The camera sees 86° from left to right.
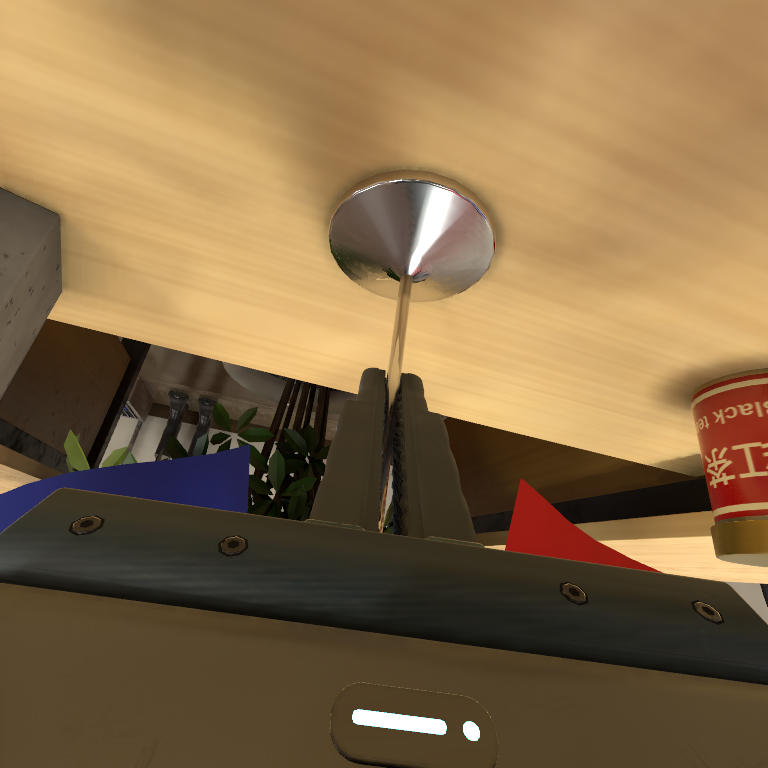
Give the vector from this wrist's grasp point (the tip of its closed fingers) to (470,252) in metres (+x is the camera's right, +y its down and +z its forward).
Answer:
(0.042, -0.072, 0.001)

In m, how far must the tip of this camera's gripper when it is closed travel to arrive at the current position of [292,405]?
0.840

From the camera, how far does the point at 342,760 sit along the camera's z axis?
0.043m

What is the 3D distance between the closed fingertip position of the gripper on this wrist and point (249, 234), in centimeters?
12.2

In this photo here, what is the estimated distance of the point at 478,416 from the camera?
0.435 m

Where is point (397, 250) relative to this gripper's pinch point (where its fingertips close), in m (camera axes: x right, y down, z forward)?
(0.004, -0.071, -0.003)

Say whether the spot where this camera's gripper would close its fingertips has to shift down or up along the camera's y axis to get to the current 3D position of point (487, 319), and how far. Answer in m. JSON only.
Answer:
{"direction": "up", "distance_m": 0.048}

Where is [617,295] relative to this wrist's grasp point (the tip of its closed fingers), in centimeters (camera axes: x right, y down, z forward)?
(13.4, -5.6, 3.2)

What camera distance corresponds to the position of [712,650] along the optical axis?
2.52 inches

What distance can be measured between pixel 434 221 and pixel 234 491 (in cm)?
14.9

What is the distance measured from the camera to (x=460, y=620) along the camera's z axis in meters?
0.062

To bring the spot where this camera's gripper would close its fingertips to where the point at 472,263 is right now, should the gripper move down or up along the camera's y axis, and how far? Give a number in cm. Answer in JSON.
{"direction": "up", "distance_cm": 6.8}

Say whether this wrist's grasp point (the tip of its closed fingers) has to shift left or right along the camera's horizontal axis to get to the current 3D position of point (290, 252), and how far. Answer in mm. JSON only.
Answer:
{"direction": "left", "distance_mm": 58}

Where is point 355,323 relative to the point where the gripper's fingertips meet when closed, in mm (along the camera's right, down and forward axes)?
(-24, -49, 94)

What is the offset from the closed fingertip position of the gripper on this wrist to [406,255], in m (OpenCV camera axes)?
(0.009, -0.069, -0.003)

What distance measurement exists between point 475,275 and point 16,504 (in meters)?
0.223

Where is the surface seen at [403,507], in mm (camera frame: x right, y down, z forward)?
(5, 33, 108)

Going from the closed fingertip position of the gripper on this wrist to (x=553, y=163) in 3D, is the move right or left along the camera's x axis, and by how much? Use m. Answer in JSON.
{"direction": "right", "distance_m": 0.069}

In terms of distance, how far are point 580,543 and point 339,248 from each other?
0.606 feet

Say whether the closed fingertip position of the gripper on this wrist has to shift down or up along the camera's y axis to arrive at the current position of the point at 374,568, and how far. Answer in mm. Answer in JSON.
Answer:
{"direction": "down", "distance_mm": 26}
